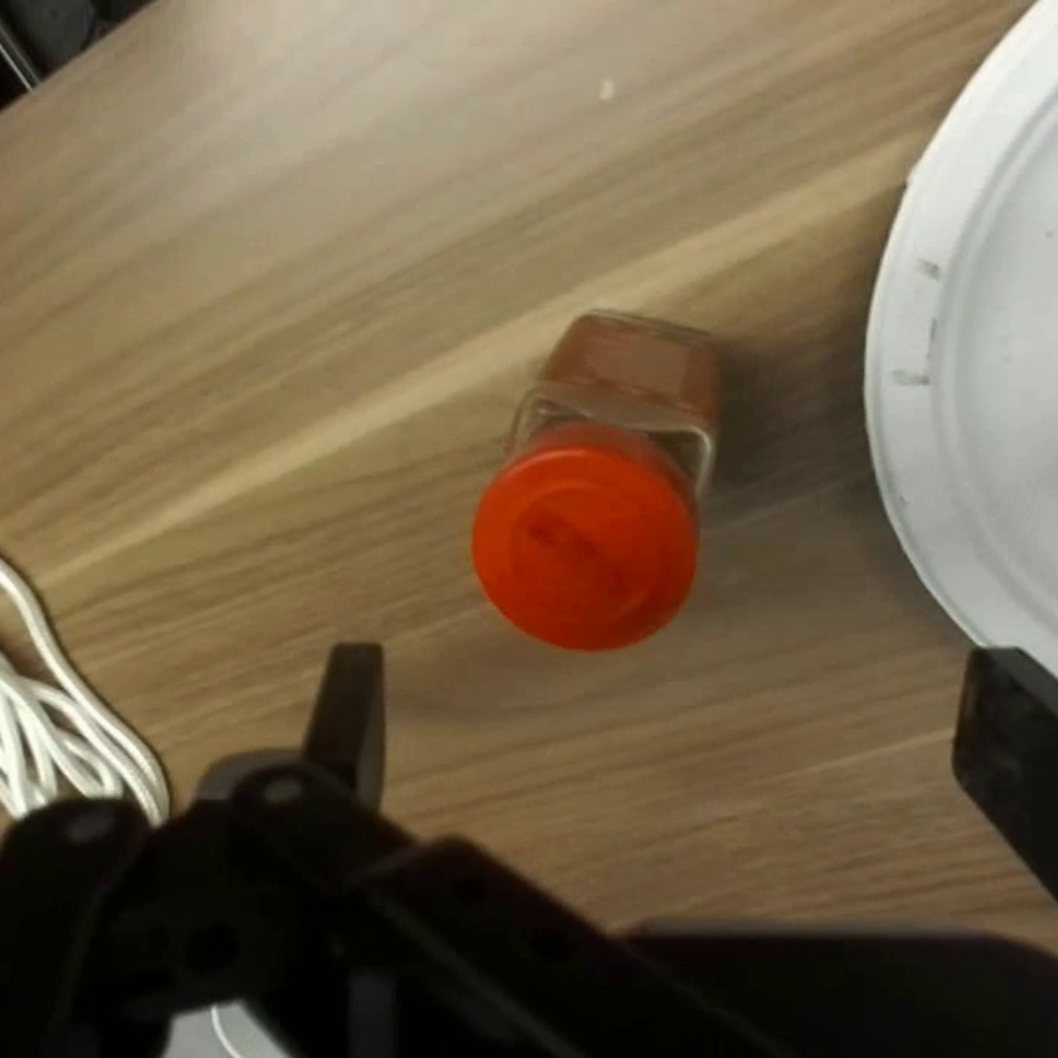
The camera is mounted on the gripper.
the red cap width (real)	0.042 m
